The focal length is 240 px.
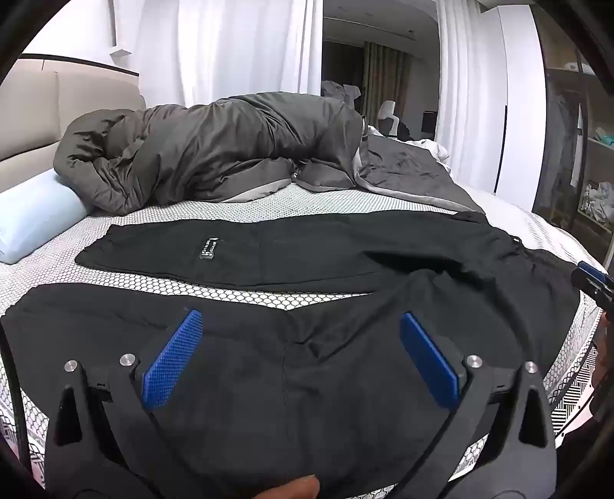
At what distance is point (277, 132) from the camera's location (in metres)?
0.751

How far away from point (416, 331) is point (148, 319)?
0.958 ft

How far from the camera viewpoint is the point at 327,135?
0.772 m

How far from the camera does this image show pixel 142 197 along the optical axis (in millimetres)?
578

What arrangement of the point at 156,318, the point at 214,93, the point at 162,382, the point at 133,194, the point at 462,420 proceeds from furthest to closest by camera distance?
the point at 214,93, the point at 133,194, the point at 156,318, the point at 162,382, the point at 462,420

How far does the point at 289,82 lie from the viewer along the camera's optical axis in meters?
1.543

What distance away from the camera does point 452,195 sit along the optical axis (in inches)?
31.18

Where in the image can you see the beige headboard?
(69,104)

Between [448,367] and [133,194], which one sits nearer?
[448,367]

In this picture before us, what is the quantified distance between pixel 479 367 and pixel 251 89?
2.041 m

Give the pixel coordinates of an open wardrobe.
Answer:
(583, 154)

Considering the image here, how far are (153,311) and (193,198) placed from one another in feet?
1.544

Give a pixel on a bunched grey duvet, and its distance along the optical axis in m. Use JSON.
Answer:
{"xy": [215, 150], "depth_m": 0.626}

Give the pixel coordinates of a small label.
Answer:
[209,248]

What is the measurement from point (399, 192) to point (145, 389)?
2.640 feet

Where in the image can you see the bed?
(230, 296)

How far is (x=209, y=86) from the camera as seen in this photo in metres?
1.460

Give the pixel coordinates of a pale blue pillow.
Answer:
(35, 215)

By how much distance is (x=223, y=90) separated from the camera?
1.509 meters

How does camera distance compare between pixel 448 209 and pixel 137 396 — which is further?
pixel 448 209

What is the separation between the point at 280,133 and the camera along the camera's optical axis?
29.64 inches

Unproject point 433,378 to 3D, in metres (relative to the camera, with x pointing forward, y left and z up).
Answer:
(0.072, -0.050, -0.049)

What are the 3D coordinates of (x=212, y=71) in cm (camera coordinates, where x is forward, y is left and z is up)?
(140.8, 71.6, 143.3)
